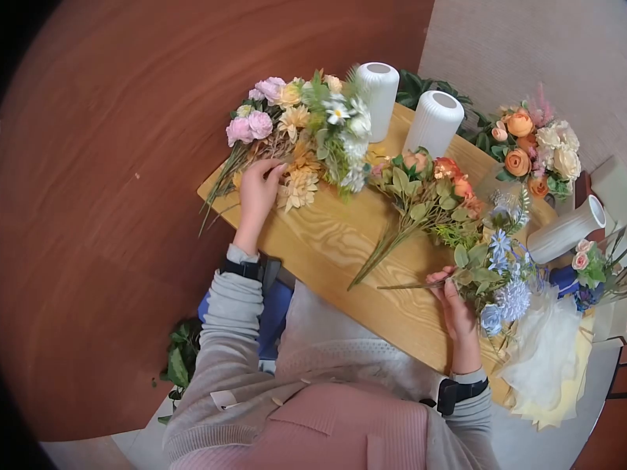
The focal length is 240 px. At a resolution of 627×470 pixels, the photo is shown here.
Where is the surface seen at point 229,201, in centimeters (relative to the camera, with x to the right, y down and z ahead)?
(-20.2, -7.8, 54.7)

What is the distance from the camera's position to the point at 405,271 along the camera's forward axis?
1.462 feet

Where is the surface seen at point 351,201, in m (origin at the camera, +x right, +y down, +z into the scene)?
(0.080, -0.072, 0.509)

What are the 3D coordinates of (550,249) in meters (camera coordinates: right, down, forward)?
(0.568, 0.034, 0.367)

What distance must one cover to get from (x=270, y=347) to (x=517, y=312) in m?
0.676

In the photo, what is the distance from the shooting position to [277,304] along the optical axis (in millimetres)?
693

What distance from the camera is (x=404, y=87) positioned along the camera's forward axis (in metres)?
1.127

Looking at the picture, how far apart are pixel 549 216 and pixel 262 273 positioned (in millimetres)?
793

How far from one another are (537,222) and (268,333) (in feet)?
2.866

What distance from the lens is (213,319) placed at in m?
0.362

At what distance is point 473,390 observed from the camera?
0.277 meters

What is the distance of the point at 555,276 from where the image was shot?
0.379m

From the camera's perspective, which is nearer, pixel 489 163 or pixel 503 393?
pixel 503 393

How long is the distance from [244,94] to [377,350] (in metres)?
0.719

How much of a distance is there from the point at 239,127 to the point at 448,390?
632 millimetres

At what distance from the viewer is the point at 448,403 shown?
11.22 inches

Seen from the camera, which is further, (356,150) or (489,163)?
(489,163)

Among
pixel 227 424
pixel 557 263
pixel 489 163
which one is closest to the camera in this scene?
pixel 227 424

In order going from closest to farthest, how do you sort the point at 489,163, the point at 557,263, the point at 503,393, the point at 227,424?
1. the point at 227,424
2. the point at 503,393
3. the point at 557,263
4. the point at 489,163

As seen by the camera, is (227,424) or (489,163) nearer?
(227,424)

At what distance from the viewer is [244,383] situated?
0.246 metres

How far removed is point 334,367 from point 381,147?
0.571 m

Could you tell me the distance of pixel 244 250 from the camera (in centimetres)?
38.5
